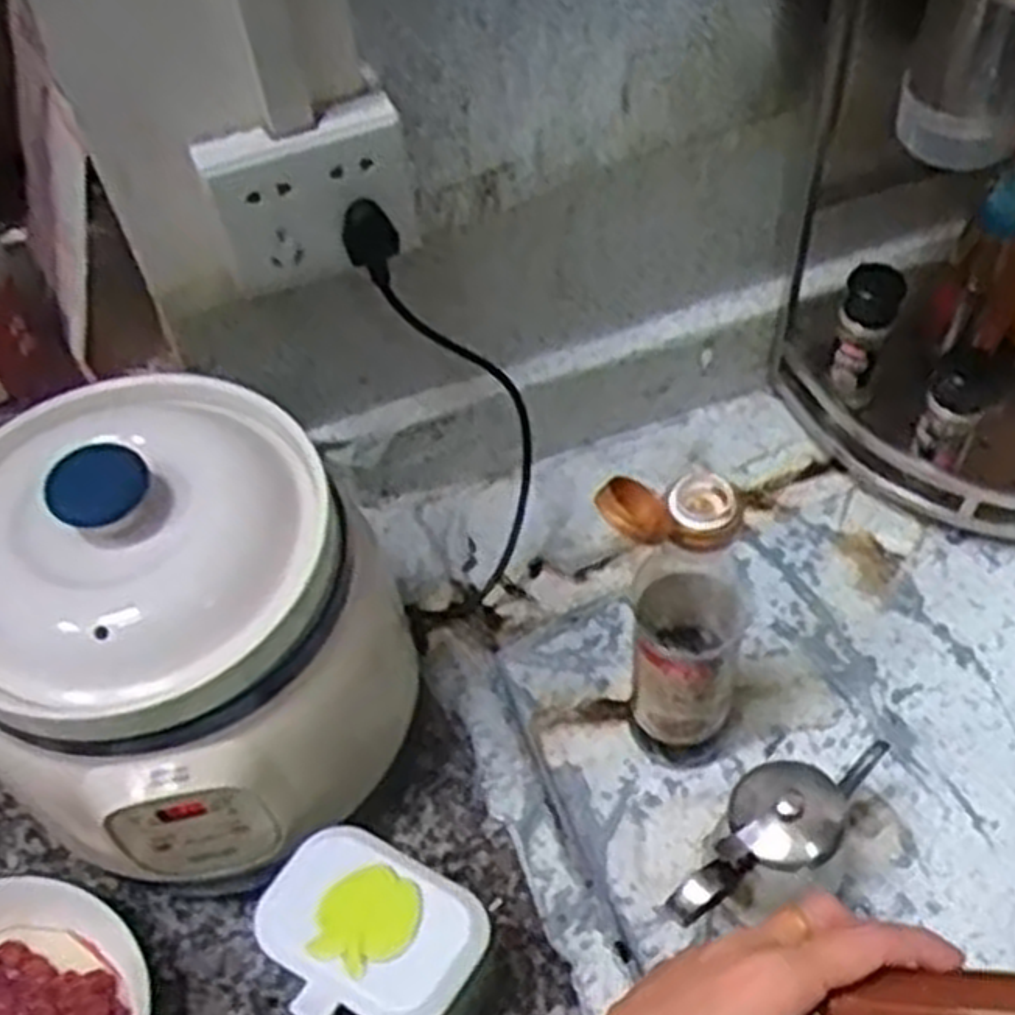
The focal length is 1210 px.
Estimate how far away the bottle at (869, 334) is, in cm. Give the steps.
Edge pixels: (888, 264), (840, 400)
Physical size: about 10.3 cm
Size in pixels = sqrt((888 - 840)^2 + (400 - 264)^2) = 144 px
Distance from the camera = focal length * physical size / size in pixels = 1210 * 10.3 / 144 = 86.5 cm
